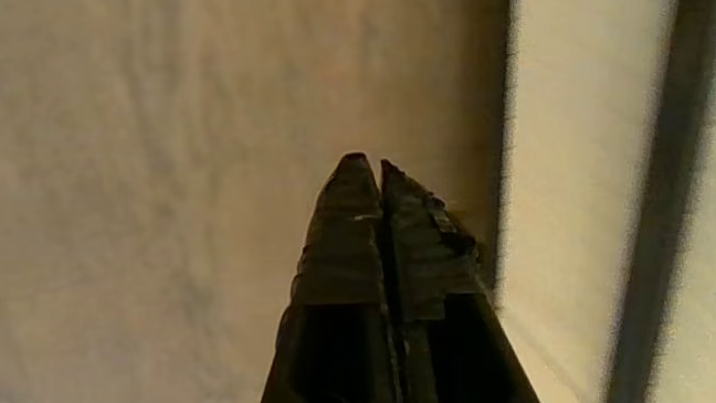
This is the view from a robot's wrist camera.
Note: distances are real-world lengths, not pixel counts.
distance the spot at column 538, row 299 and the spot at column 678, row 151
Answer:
0.192 m.
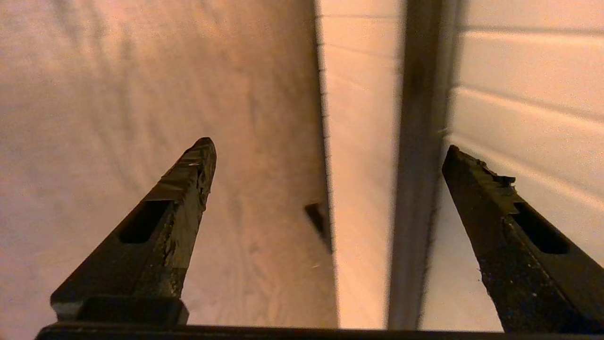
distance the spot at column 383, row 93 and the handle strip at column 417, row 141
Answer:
0.053 m.
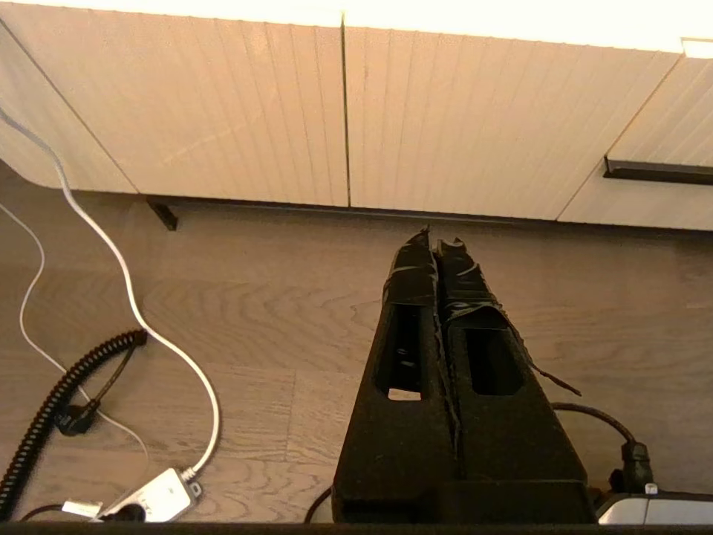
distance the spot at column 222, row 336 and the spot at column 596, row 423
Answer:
0.587 m.
